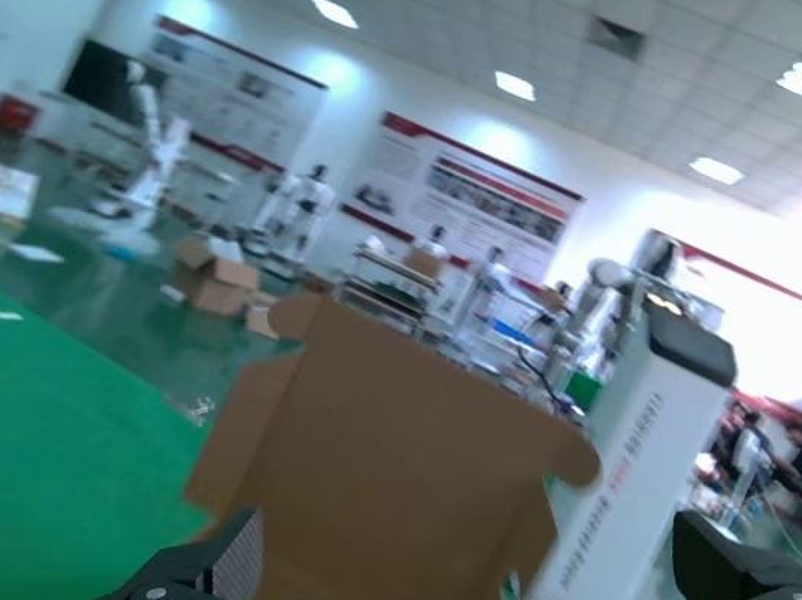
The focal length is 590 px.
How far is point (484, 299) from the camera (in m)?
5.757
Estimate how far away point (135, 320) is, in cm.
311.8
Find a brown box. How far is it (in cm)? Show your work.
Location: (401, 478)
Opposite edges: (221, 413), (532, 582)
Span in the image = sqrt((532 - 221)^2 + (582 - 413)^2) = 354 px
True span ≈ 28.8 cm
Distance from the camera = focal length * true span / span in the image = 590 * 28.8 / 354 = 48.0 cm
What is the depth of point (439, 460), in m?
0.491
